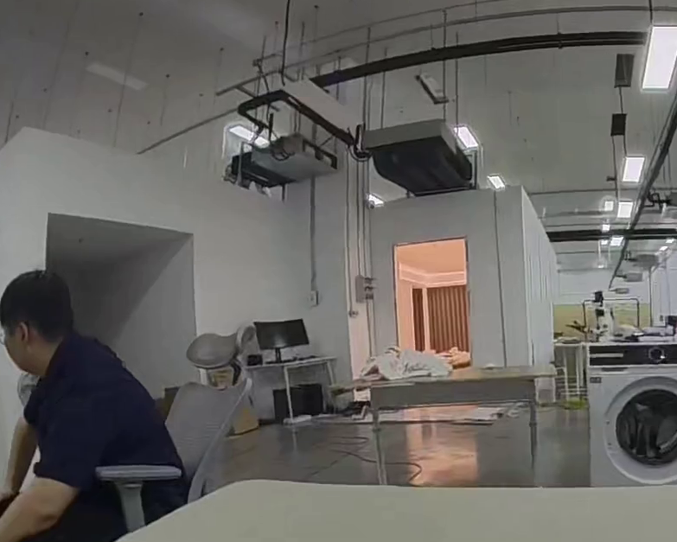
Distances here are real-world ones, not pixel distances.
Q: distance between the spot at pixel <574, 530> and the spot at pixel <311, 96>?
Around 192.2 inches, point to point.

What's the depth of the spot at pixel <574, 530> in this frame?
I'd estimate 24.9 inches.

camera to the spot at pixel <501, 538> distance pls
It's roughly 25.9 inches from the lens.

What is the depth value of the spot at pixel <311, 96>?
I'd estimate 194.9 inches.

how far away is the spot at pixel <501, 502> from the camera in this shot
Estimated at 32.6 inches.

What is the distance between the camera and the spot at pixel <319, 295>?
It's about 281.3 inches away.

